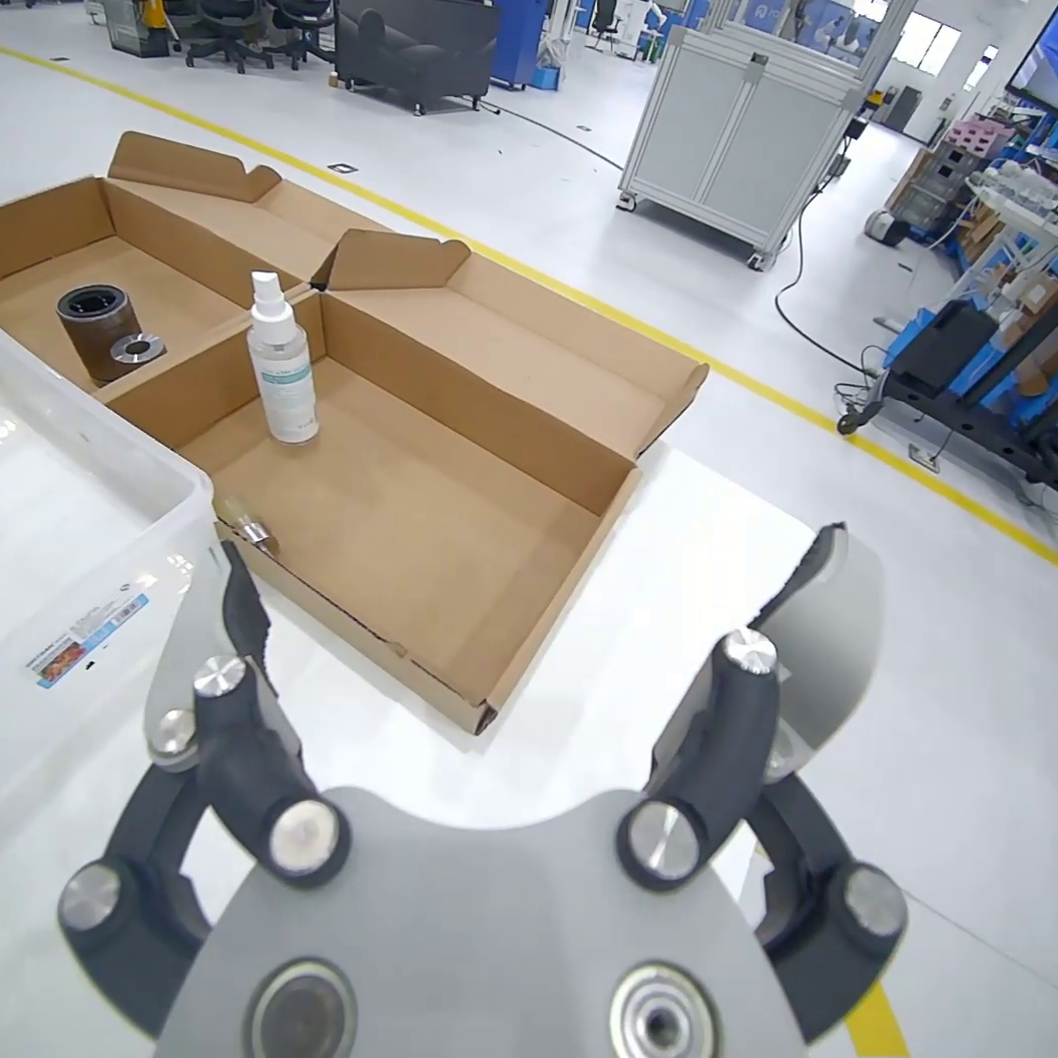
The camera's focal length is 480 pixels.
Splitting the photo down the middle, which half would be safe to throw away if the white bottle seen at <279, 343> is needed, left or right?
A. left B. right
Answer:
B. right
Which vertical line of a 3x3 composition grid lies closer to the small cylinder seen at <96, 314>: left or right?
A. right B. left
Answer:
B. left
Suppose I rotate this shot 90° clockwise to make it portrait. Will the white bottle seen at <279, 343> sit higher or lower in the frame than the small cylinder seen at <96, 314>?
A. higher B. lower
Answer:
B. lower
